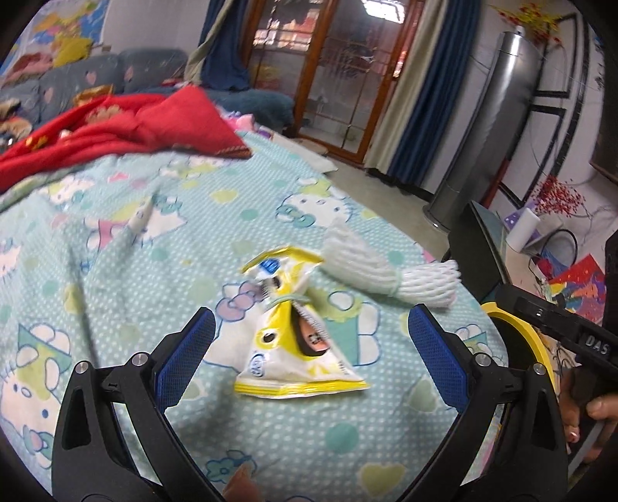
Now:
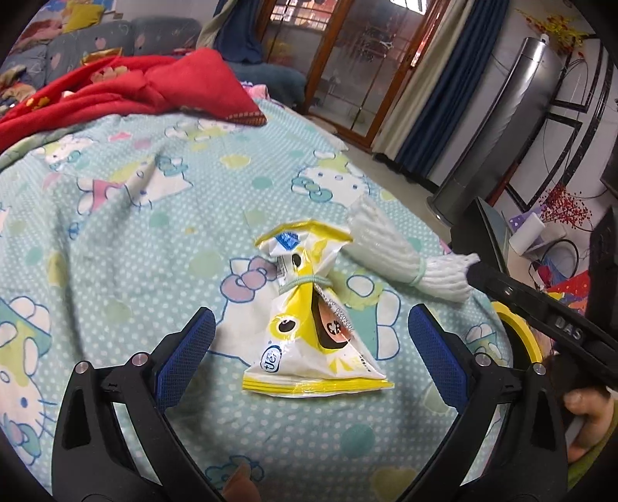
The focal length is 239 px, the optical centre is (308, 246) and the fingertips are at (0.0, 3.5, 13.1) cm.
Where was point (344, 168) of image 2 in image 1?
[326, 192]
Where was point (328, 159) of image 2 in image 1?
[311, 185]
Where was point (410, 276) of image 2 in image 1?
[386, 288]
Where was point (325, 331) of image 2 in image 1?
[305, 341]
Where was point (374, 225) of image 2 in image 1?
[346, 245]
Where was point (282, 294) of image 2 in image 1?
[267, 311]
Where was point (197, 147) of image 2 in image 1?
[190, 184]
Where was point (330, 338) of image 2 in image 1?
[310, 347]
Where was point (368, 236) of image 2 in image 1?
[342, 256]
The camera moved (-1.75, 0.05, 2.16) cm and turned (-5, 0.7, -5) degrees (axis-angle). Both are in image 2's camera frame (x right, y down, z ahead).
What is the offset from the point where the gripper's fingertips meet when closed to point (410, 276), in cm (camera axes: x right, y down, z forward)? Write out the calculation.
Same point in image 1: (386, 288)
Lens distortion: too large to triangulate
Estimated depth ≈ 16.7 cm
Right of the camera ≈ 7.6 cm
Down from the camera ≈ 2.3 cm
Offset = (right, down, depth) − fingertips = (7.6, 2.3, 16.7) − (0.0, 3.5, 13.1) = (7.6, -1.2, 3.6) cm
Would closing now pinch that exact spot? no
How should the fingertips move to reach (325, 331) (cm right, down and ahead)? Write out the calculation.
Same point in image 1: (305, 341)
Lens distortion: small
Corrected for the turn = (305, 341) rotated by (5, -0.7, 5) degrees = (295, 317)
Disparity in x = 295 − 325 = -30 px
Pixels from centre = 295 − 308 = -13 px
Depth = (focal length × move right − pixels from centre × move ahead) / disparity = (239 × (-1.75) − (-13) × 2.16) / (-30) = (-418.25 − (-28.08)) / (-30) = -390.17 / (-30) = 13.0 cm
Right of the camera ≈ 0.9 cm
Down from the camera ≈ 4.9 cm
Offset = (right, down, depth) − fingertips = (0.9, 4.9, 13.0) − (0.0, 3.5, 13.1) = (0.9, 1.4, -0.1) cm
Would closing now pinch that exact spot? maybe
